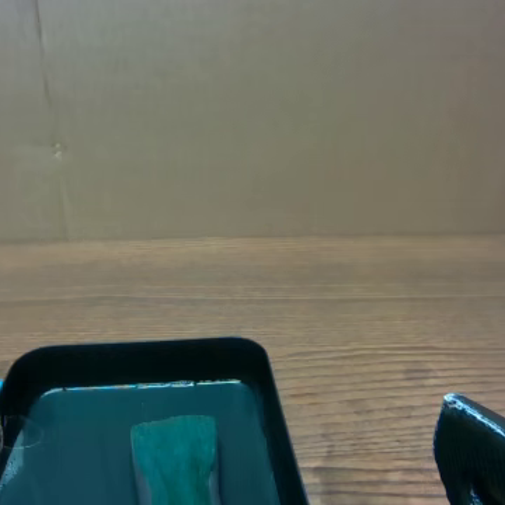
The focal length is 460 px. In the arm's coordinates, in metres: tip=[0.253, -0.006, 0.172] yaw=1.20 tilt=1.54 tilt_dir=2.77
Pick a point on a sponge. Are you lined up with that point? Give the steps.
Sponge: pixel (177, 456)
Going straight down, the gripper lands: below the image
Gap right in the image ≈ -0.023 m
Gap up in the image ≈ 0.118 m
Image right, in the arm's axes = (cos(yaw), sin(yaw)) = (cos(1.20), sin(1.20)) = (0.362, 0.932)
Image up, in the arm's axes = (-sin(yaw), cos(yaw)) = (-0.932, 0.362)
Move = gap right · image right + gap up · image up = -0.023 · (0.362, 0.932) + 0.118 · (-0.932, 0.362) = (-0.118, 0.021) m
Goal = tip + move = (0.253, -0.006) + (-0.118, 0.021) = (0.135, 0.015) m
Length of the move = √((-0.118)² + 0.021²) = 0.120 m
Lined up (within 0.02 m)? 0.120 ≥ 0.02, so no
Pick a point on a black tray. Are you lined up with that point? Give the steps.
Black tray: pixel (143, 355)
Going straight down, the gripper lands: below the image
Gap right in the image ≈ -0.058 m
Gap up in the image ≈ 0.212 m
Image right, in the arm's axes = (cos(yaw), sin(yaw)) = (cos(1.20), sin(1.20)) = (0.362, 0.932)
Image up, in the arm's axes = (-sin(yaw), cos(yaw)) = (-0.932, 0.362)
Move = gap right · image right + gap up · image up = -0.058 · (0.362, 0.932) + 0.212 · (-0.932, 0.362) = (-0.219, 0.023) m
Goal = tip + move = (0.253, -0.006) + (-0.219, 0.023) = (0.034, 0.017) m
Length of the move = √((-0.219)² + 0.023²) = 0.220 m
Lined up (within 0.02 m)? 0.220 ≥ 0.02, so no
